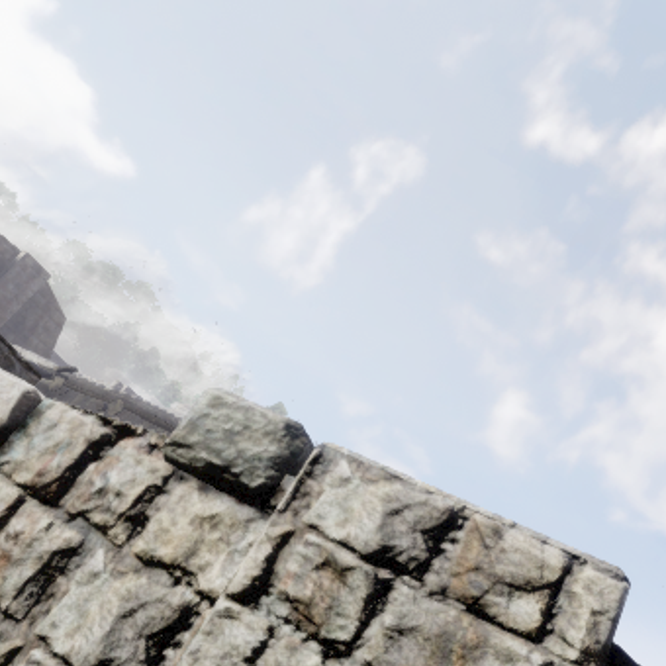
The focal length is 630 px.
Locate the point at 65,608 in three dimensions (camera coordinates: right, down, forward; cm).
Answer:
(-114, 122, 279)

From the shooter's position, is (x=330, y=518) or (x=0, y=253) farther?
(x=0, y=253)

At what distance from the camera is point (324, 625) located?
80.7 inches

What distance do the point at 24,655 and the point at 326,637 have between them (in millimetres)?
1465

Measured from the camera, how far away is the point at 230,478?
2940mm

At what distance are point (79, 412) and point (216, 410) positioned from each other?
31.5 inches

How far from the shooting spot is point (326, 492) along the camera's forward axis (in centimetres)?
238

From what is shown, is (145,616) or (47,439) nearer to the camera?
(145,616)

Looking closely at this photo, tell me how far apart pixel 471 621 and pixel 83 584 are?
1802mm

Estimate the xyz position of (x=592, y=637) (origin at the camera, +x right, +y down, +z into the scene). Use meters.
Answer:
(0.83, 0.98, 1.79)

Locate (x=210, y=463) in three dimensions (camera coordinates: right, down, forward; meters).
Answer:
(-0.56, 0.64, 3.03)

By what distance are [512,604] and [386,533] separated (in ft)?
1.69

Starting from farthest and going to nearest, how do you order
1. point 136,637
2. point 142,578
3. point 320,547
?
point 142,578
point 136,637
point 320,547

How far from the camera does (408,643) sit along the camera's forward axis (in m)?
1.94

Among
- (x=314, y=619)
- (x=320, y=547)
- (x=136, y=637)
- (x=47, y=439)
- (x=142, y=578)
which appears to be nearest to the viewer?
(x=314, y=619)

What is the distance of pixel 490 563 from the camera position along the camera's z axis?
2035 mm

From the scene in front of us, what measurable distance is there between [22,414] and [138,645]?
151 cm

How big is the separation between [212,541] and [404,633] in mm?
1146

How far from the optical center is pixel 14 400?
141 inches

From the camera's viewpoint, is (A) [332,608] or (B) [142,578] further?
(B) [142,578]

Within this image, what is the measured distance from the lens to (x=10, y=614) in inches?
112

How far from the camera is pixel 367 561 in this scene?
2158 millimetres

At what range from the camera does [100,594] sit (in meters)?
2.79
